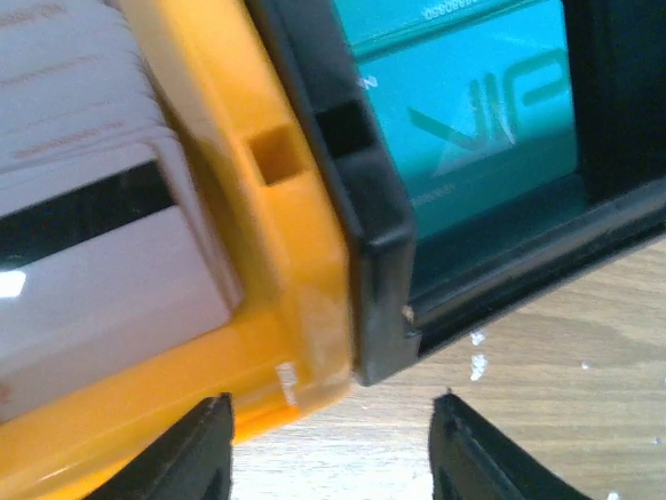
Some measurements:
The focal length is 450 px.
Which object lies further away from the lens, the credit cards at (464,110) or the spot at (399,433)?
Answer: spot at (399,433)
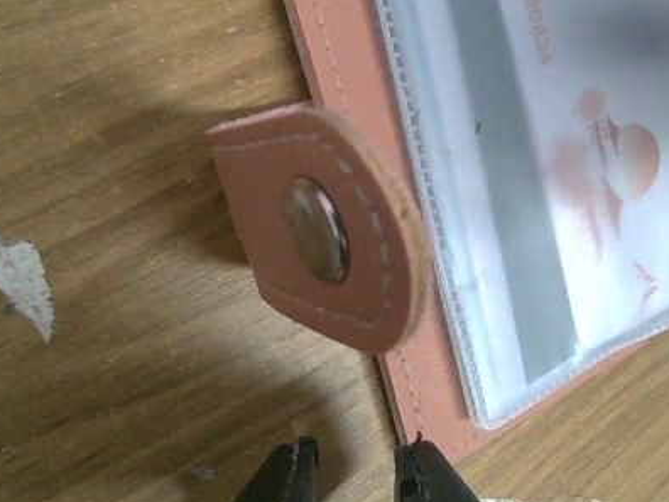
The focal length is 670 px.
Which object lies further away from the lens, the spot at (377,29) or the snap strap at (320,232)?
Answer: spot at (377,29)
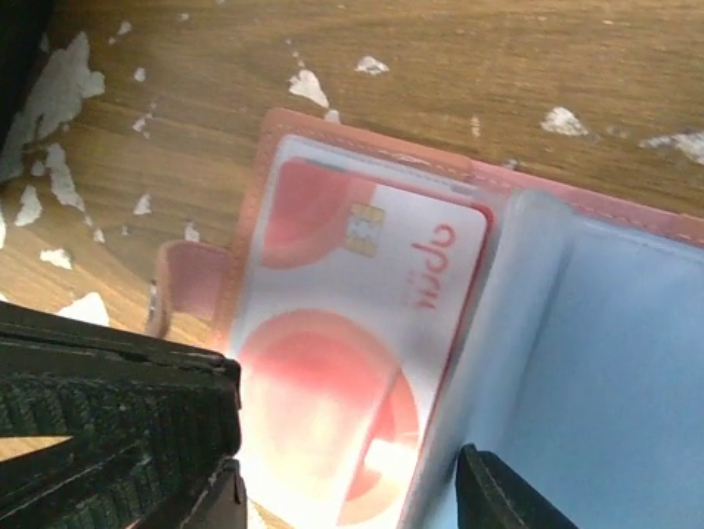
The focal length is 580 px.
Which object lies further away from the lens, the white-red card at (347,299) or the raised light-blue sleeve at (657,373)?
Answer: white-red card
